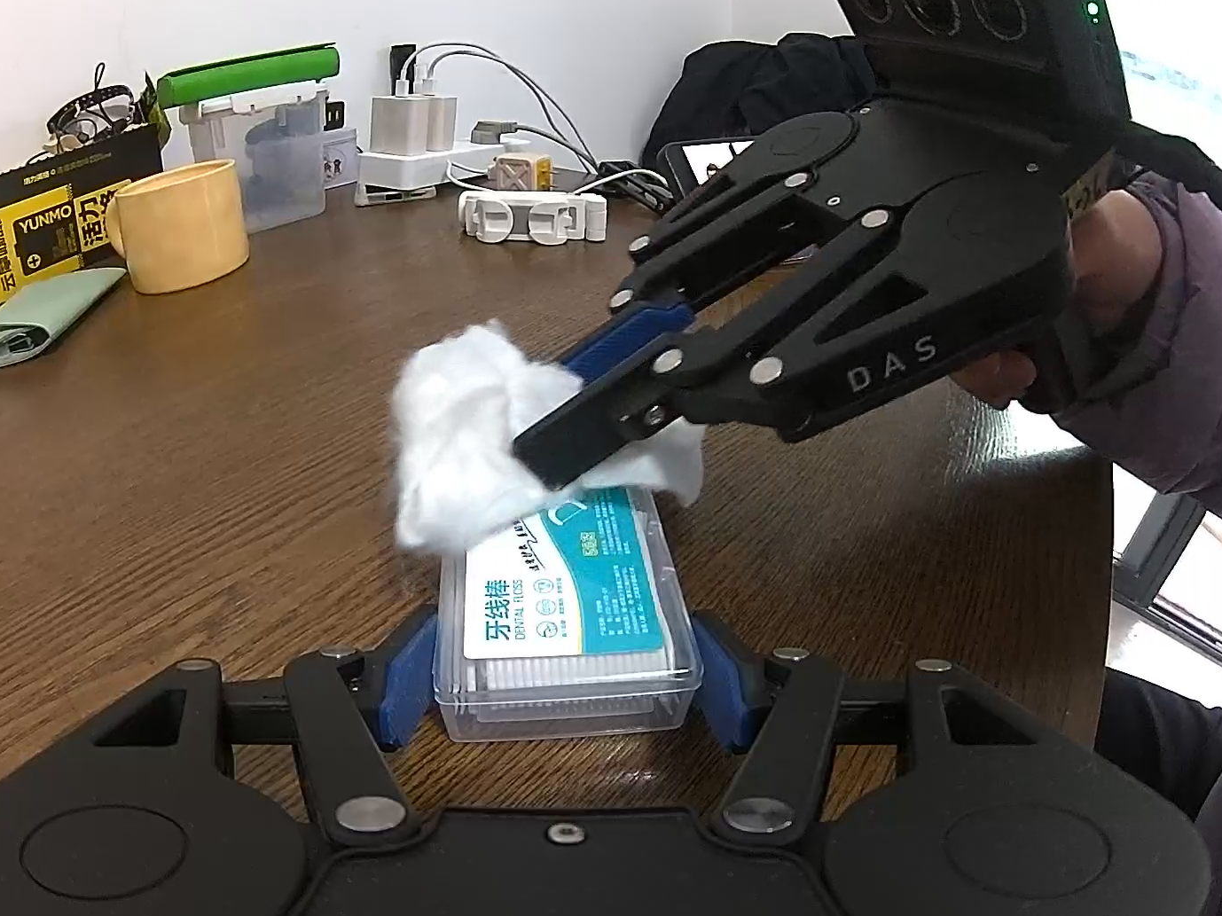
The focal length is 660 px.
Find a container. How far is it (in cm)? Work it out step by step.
Location: (571, 608)
Endpoints: (439, 625), (685, 605)
Size in the image = sqrt((685 - 439)^2 + (625 - 605)^2) = 247 px
Real size: about 5.5 cm
Depth = focal length * real size / size in the image = 660 * 5.5 / 247 = 14.7 cm
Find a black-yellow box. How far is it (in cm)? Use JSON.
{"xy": [39, 216], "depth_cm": 40.0}
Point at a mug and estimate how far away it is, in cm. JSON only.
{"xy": [176, 232], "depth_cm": 36.4}
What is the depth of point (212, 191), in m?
0.370
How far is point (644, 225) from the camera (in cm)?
49.1
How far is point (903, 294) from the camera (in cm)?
12.4
